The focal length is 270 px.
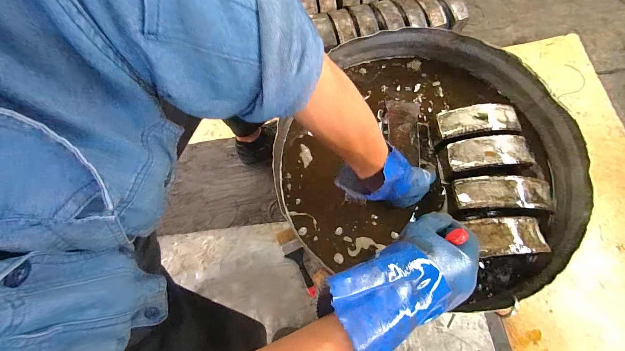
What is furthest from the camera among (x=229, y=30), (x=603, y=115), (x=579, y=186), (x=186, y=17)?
(x=603, y=115)

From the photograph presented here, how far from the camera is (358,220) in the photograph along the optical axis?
0.553 meters

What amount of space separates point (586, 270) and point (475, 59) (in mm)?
804

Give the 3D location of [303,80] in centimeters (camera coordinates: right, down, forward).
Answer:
(-0.8, -8.4, 24.2)

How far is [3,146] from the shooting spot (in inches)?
5.17

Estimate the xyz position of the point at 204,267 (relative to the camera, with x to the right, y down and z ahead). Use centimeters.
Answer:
(-32.8, 28.0, 82.6)

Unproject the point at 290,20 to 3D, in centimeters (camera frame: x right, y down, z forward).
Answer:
(-1.8, -12.5, 21.8)

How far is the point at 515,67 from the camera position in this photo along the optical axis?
58.2 centimetres

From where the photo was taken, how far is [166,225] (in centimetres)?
88.8

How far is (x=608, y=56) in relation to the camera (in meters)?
1.133

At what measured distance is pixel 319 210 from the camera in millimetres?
563

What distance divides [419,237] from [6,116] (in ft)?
1.017

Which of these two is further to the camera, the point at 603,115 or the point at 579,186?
the point at 603,115

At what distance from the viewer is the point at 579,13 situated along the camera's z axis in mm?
1214

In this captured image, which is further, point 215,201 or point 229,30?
point 215,201

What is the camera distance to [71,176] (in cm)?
16.6

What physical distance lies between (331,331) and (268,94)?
8.69 inches

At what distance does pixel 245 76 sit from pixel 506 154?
508 millimetres

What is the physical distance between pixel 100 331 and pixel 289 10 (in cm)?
32.5

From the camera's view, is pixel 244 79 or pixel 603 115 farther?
pixel 603 115

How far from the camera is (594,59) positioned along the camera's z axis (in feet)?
3.670

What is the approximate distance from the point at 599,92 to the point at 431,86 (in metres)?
0.931

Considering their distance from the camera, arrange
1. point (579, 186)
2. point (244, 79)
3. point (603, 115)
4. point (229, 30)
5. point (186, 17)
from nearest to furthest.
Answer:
point (186, 17)
point (229, 30)
point (244, 79)
point (579, 186)
point (603, 115)
